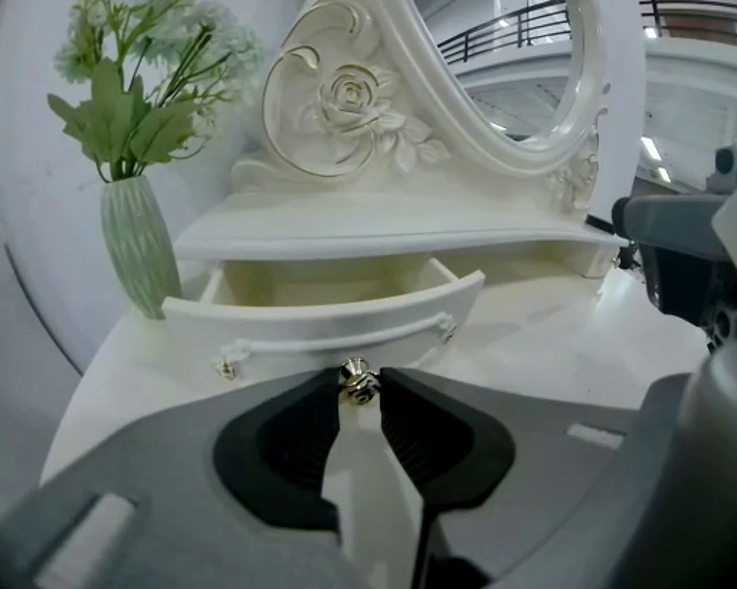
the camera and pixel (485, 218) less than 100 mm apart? no
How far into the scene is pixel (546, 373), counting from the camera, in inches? Its depth is about 6.9 in.
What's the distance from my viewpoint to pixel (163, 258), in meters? The camera is 0.143 m from pixel (163, 258).
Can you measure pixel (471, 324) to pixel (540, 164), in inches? About 11.6 in apart.
